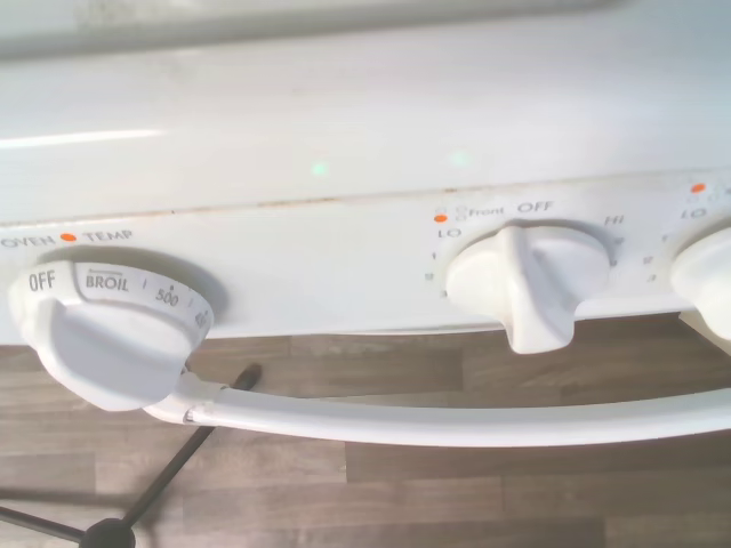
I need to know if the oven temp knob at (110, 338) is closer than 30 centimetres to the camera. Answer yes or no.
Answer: yes
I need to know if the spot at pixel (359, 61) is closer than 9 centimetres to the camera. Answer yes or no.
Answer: no
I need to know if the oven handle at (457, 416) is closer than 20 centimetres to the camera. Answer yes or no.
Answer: no
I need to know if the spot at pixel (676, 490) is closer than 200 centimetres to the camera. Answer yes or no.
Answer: yes
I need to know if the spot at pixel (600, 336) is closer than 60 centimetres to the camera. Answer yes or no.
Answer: no
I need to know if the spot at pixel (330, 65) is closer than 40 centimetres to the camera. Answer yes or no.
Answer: yes
